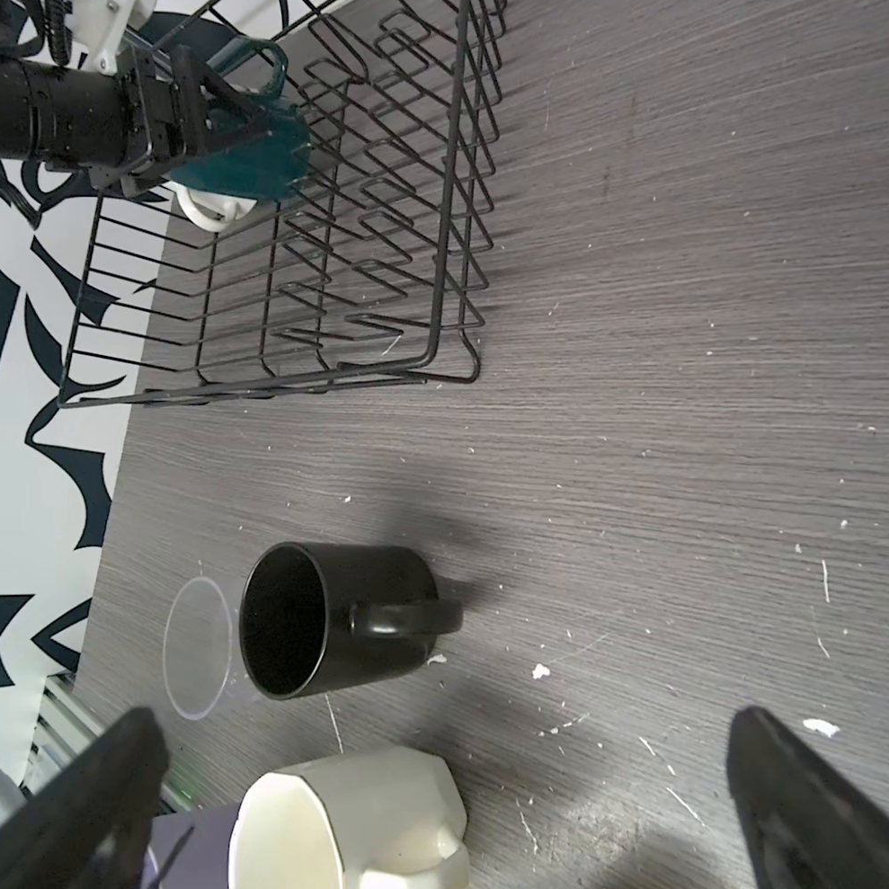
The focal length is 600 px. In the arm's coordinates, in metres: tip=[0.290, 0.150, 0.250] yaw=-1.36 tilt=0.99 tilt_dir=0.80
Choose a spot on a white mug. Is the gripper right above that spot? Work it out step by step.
White mug: at (345, 848)
Where the gripper would land: (808, 650)
Offset right in the image ~ -0.179 m
Offset up in the image ~ -0.083 m
Image right, in the arm's axes = (cos(yaw), sin(yaw)) = (cos(-1.36), sin(-1.36)) = (0.209, -0.978)
Image up, in the arm's axes = (-sin(yaw), cos(yaw)) = (0.978, 0.209)
Move = offset right * image right + offset up * image up = -0.179 * (0.209, -0.978) + (-0.083) * (0.978, 0.209) = (-0.119, 0.158) m
New position = tip + move = (0.290, 0.150) + (-0.119, 0.158) = (0.171, 0.308) m
Distance to move = sqrt((-0.119)**2 + 0.158**2) = 0.198 m
Lined up (within 0.02 m)? 0.198 >= 0.02, so no
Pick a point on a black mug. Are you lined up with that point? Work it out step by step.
Black mug: at (345, 616)
Where the gripper would land: (808, 650)
Offset right in the image ~ -0.205 m
Offset up in the image ~ 0.009 m
Image right, in the arm's axes = (cos(yaw), sin(yaw)) = (cos(-1.36), sin(-1.36)) = (0.209, -0.978)
Image up, in the arm's axes = (-sin(yaw), cos(yaw)) = (0.978, 0.209)
Move = offset right * image right + offset up * image up = -0.205 * (0.209, -0.978) + 0.009 * (0.978, 0.209) = (-0.034, 0.202) m
New position = tip + move = (0.290, 0.150) + (-0.034, 0.202) = (0.256, 0.352) m
Distance to move = sqrt((-0.034)**2 + 0.202**2) = 0.205 m
Lined up (within 0.02 m)? 0.205 >= 0.02, so no
